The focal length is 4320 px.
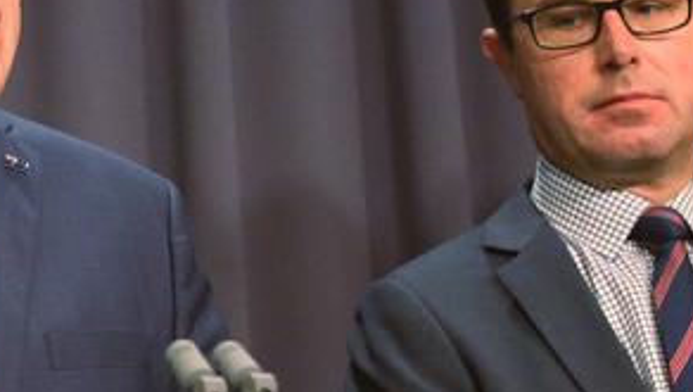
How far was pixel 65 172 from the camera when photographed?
214 inches

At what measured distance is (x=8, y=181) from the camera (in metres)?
5.26

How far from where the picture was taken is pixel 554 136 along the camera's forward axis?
588 cm

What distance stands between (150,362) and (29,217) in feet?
0.75

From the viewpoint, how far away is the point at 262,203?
7.02 metres

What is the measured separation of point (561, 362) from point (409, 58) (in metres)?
1.87

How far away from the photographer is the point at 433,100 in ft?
23.6

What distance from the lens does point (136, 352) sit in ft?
16.8

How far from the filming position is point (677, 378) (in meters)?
5.44

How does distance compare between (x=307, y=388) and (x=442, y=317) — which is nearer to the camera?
(x=442, y=317)

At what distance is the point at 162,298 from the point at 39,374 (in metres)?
0.42

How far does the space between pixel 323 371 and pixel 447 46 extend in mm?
637

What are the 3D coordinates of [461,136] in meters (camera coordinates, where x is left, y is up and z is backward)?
(-0.19, 0.10, -7.22)

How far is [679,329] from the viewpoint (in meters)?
5.51

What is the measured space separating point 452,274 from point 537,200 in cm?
29

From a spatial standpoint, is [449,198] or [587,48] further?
[449,198]

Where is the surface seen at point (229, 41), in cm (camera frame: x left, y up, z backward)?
(19, 25, -701)

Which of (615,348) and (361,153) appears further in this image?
(361,153)

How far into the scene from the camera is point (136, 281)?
5254 mm

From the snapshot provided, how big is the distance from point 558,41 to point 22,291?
1.15 m

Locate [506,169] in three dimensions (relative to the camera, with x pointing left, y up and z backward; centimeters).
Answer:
(-27, 4, -740)
